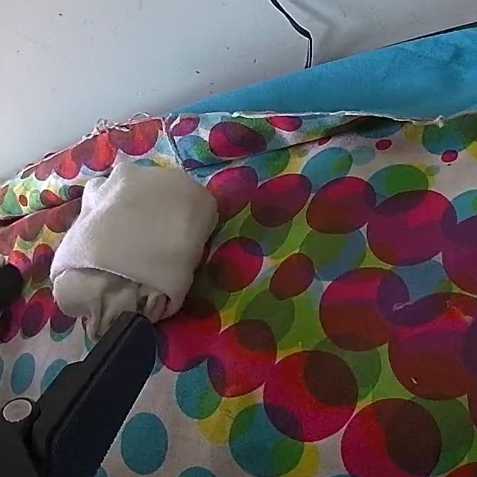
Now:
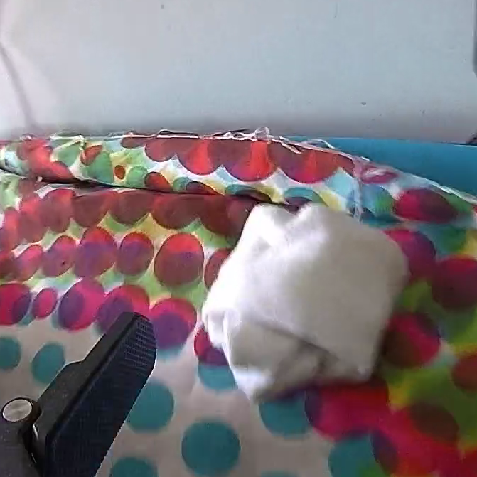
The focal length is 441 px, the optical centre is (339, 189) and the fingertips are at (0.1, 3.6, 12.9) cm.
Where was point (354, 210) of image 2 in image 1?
[183, 163]
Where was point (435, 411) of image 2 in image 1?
[253, 324]
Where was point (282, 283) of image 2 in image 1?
[85, 234]
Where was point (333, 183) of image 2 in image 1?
[160, 147]
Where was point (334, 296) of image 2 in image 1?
[128, 233]
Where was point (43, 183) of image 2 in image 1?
out of view
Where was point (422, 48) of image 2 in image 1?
[220, 4]
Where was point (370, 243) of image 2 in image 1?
[165, 180]
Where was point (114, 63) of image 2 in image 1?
[2, 112]
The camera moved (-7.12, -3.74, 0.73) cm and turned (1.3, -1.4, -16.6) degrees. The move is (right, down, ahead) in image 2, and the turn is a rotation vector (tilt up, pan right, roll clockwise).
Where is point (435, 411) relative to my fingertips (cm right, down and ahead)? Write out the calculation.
Same point in image 1: (253, 324)
Lens distortion: too large to triangulate
Depth by eye ≈ 14.0 cm
Right of the camera ≈ 3.4 cm
Down from the camera ≈ 7.9 cm
Offset = (right, down, depth) - fingertips = (3.4, 7.9, 14.0) - (0.1, 3.6, 12.9) = (3.3, 4.3, 1.1) cm
Between the fingers? no
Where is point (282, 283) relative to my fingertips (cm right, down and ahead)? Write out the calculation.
Same point in image 1: (85, 234)
Lens distortion: too large to triangulate
Depth by eye ≈ 13.9 cm
Right of the camera = (x - centre x) · depth / focal length = (282 - 339) · 13.9 / 441 = -1.8 cm
Down from the camera = (y - centre y) · depth / focal length = (283 - 189) · 13.9 / 441 = 3.0 cm
Offset = (right, down, depth) - fingertips = (-1.8, 3.0, 13.9) - (0.1, 3.6, 12.9) = (-1.9, -0.6, 1.0) cm
Between the fingers? maybe
